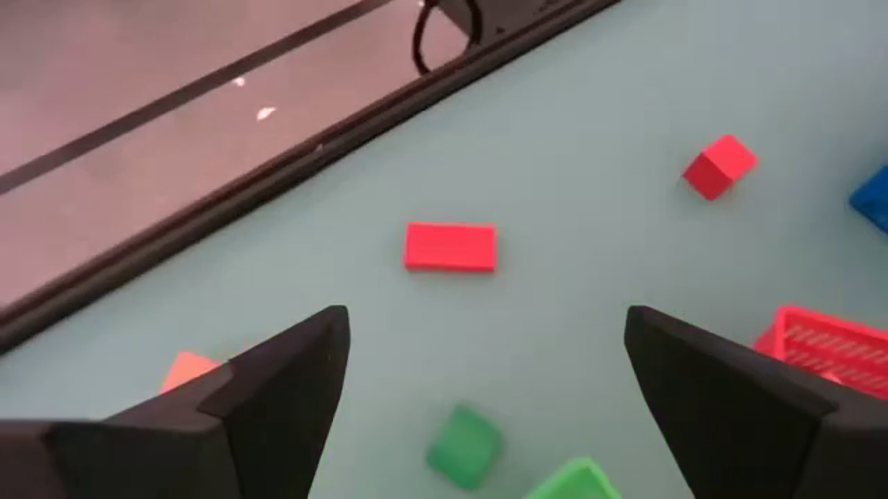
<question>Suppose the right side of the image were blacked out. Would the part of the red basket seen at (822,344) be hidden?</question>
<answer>yes</answer>
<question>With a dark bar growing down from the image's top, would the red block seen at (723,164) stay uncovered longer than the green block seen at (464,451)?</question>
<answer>no</answer>
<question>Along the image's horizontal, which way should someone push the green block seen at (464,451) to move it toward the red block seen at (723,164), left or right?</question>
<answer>right</answer>
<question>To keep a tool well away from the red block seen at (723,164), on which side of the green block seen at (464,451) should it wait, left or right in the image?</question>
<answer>left</answer>
